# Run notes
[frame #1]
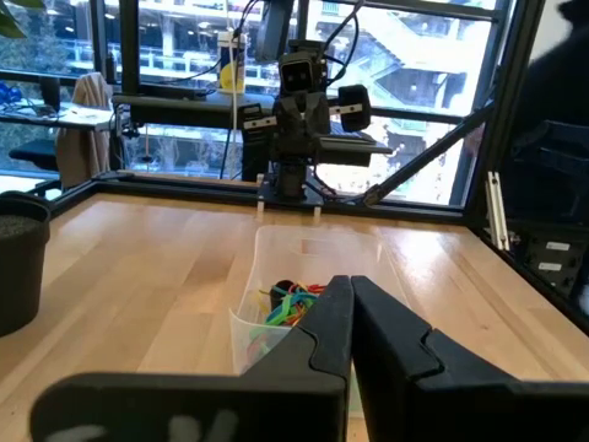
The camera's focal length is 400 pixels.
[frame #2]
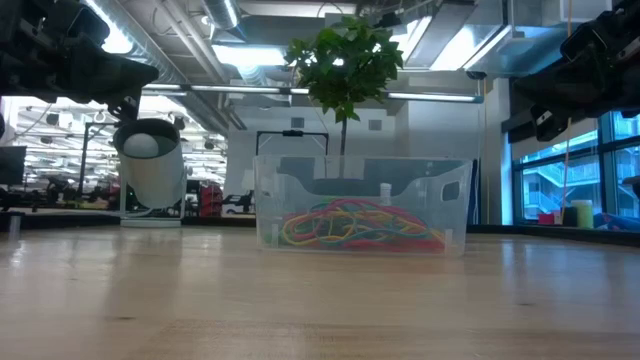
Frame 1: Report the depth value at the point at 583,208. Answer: 77.7 centimeters
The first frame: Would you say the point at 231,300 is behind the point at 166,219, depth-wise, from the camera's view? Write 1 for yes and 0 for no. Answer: 0
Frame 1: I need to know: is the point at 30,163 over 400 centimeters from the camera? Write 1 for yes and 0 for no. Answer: 0
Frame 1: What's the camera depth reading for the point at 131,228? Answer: 60.7 centimeters
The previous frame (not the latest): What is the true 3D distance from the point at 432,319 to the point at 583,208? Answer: 55.3 centimeters
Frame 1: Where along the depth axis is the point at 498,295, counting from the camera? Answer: 51.7 centimeters
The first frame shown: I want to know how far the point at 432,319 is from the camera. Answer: 44.6 centimeters
